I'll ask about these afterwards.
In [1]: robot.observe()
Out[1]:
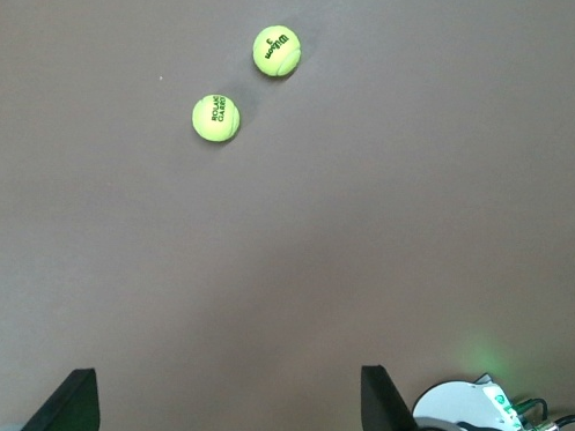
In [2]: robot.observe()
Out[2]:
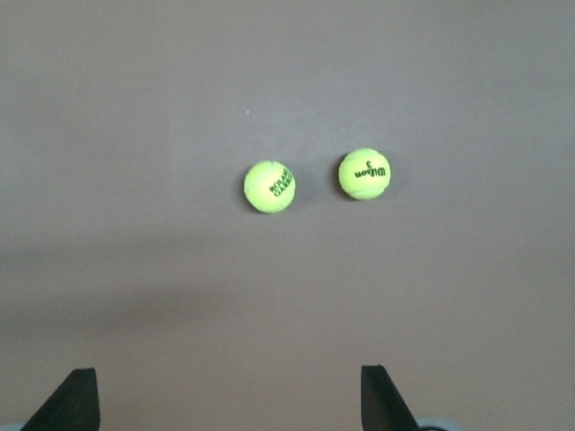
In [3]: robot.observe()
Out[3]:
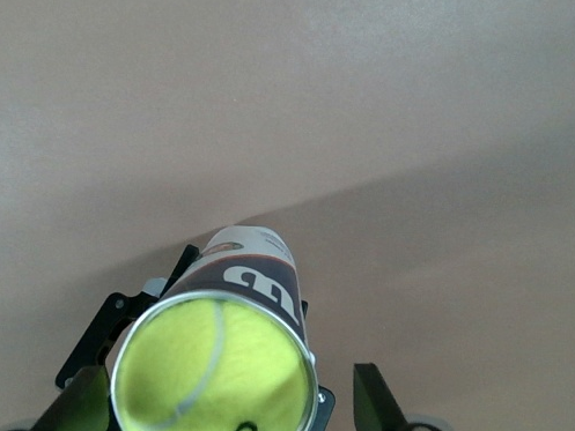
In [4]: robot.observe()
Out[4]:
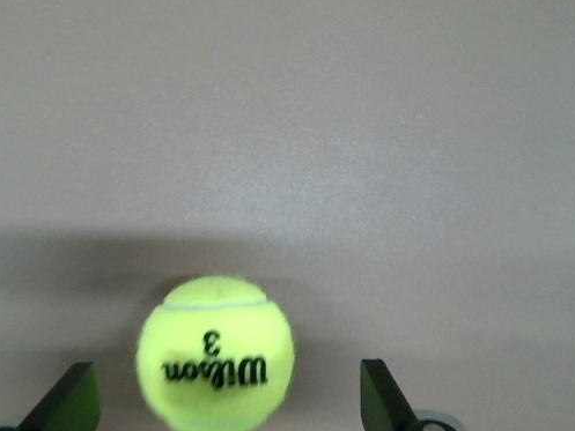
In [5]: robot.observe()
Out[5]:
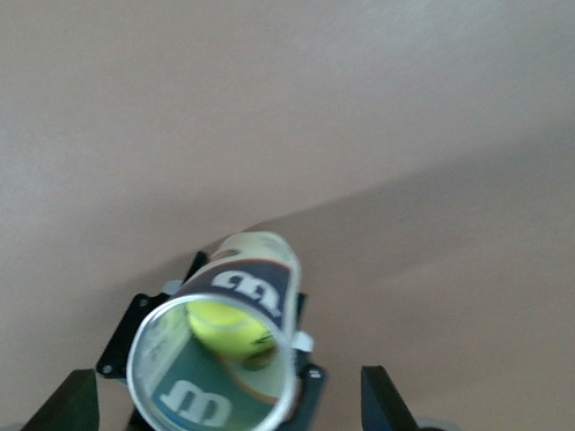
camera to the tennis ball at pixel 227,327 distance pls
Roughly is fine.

26 cm.

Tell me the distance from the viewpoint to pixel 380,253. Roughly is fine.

40 cm.

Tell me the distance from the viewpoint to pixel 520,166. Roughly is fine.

39 cm.

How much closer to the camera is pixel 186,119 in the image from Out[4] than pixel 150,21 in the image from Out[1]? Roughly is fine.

43 cm.

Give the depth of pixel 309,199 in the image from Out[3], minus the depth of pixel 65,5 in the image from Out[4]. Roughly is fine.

14 cm.

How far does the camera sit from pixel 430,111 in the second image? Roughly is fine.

65 cm.

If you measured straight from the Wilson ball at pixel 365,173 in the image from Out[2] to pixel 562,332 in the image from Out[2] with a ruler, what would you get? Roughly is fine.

41 cm.

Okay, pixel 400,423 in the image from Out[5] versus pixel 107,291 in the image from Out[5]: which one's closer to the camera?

Pixel 400,423 in the image from Out[5].

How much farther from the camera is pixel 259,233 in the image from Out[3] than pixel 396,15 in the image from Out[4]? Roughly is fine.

6 cm.

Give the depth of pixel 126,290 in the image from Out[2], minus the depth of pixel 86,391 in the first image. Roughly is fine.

48 cm.

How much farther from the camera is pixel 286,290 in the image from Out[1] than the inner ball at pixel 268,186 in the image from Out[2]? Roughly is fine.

17 cm.

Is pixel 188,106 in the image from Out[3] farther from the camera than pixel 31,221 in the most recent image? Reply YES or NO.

NO.

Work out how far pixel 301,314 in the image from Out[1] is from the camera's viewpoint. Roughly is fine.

74 cm.

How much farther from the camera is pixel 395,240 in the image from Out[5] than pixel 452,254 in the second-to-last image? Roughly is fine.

16 cm.

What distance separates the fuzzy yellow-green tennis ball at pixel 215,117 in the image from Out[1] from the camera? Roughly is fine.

62 cm.

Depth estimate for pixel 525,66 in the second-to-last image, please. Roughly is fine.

26 cm.

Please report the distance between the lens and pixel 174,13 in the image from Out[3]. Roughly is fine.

32 cm.

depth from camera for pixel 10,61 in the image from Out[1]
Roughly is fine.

66 cm.

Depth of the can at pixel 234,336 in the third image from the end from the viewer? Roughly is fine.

15 cm.

